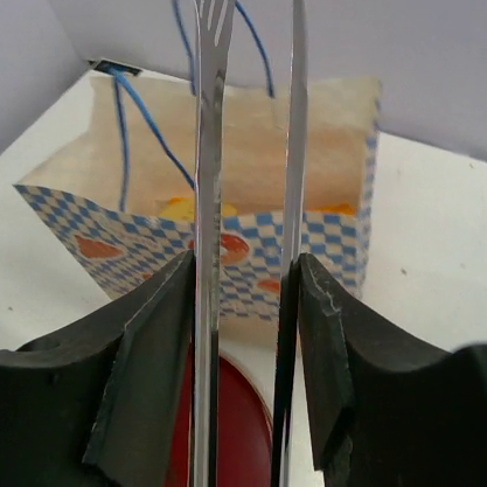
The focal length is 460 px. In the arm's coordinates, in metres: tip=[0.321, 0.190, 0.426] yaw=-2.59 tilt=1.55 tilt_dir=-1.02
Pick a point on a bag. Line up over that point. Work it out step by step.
Bag: pixel (120, 247)
Spot straight below the gripper: (313, 471)
Error right in the picture ≈ -0.141 m
Error up in the picture ≈ 0.136 m
Picture right, in the arm's axes = (cos(yaw), sin(yaw)) = (cos(-2.59), sin(-2.59)) = (-0.852, -0.524)
Picture up, in the arm's axes = (-sin(yaw), cos(yaw)) = (0.524, -0.852)
Move = error right × picture right + error up × picture up = -0.141 × (-0.852, -0.524) + 0.136 × (0.524, -0.852) = (0.191, -0.042) m
New position = tip + move = (0.321, 0.190) + (0.191, -0.042) = (0.512, 0.148) m
Length of the move = √(0.191² + (-0.042)²) = 0.196 m
Already lined up (within 0.02 m)? 0.196 ≥ 0.02, so no
